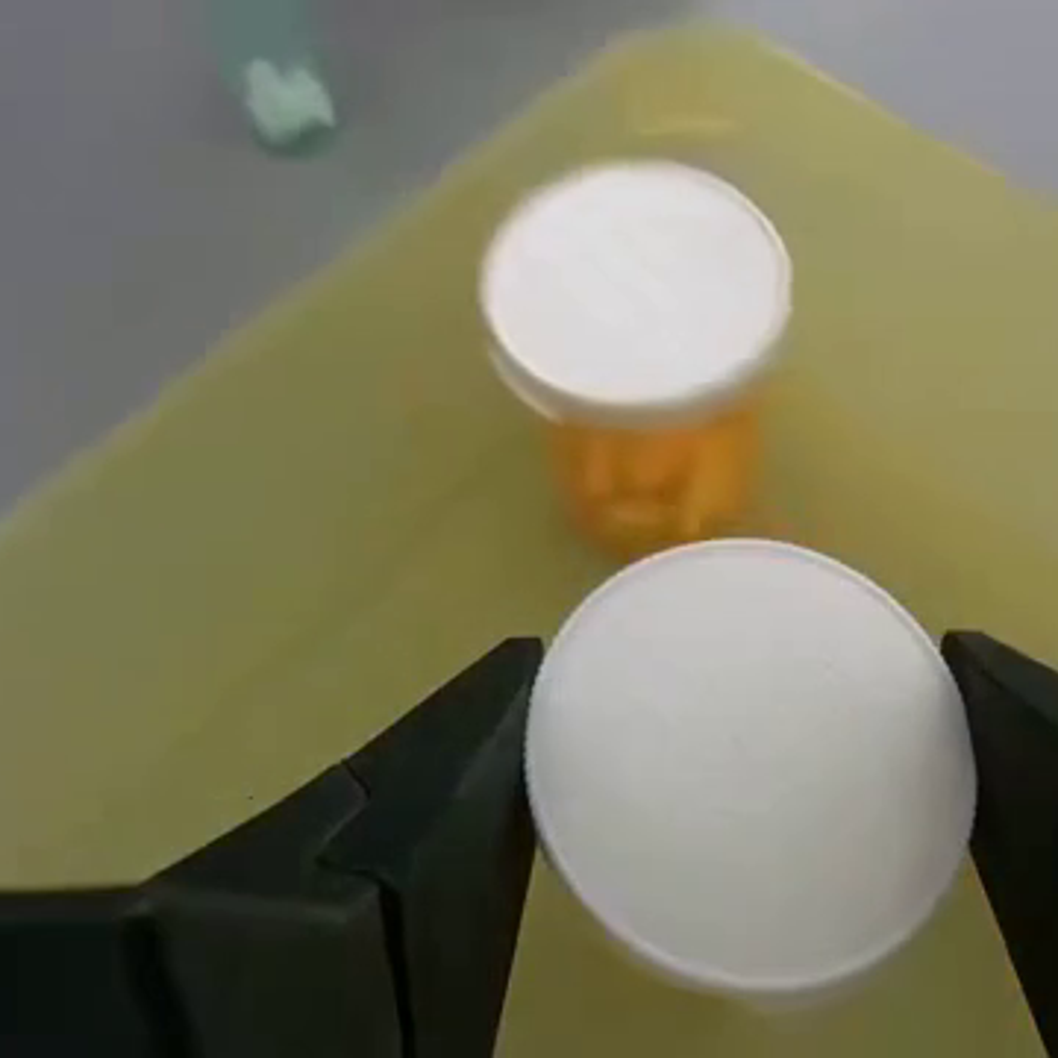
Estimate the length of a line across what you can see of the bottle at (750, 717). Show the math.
Physical size ≈ 4.5 cm
Edge pixels: (750, 539), (750, 991)
Apparent size = 991 − 539 = 452 px
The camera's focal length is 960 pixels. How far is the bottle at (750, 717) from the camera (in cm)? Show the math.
Depth = focal length × physical size ÷ apparent size = 960 × 4.5 ÷ 452 = 9.6 cm
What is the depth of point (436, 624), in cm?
18.9
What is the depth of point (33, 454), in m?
0.214
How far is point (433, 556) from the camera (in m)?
0.196
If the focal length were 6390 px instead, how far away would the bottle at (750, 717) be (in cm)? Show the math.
Depth = focal length × physical size ÷ apparent size = 6390 × 4.5 ÷ 452 = 63.6 cm
